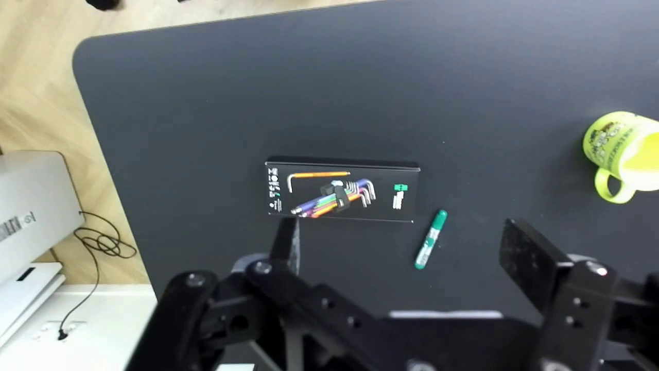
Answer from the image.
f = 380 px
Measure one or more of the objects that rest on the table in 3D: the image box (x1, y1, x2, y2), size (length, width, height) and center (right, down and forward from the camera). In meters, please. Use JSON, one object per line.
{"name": "green marker", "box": [414, 210, 448, 270], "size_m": [0.115, 0.020, 0.016], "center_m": [0.176, 0.095, 0.660]}

